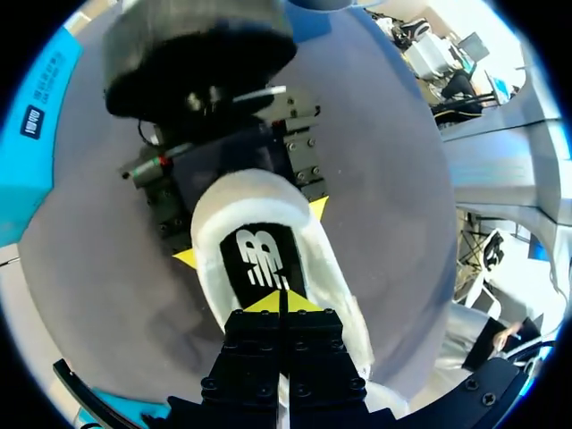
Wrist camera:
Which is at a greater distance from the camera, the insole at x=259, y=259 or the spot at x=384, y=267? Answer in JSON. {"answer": "spot at x=384, y=267"}
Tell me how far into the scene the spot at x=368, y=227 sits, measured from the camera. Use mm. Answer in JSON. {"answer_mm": 206}
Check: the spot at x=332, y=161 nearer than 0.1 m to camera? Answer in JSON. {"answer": false}
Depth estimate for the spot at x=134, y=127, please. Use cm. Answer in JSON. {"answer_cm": 14.2}
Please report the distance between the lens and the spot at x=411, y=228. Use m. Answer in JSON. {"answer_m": 0.223}
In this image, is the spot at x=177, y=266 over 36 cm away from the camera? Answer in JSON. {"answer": false}
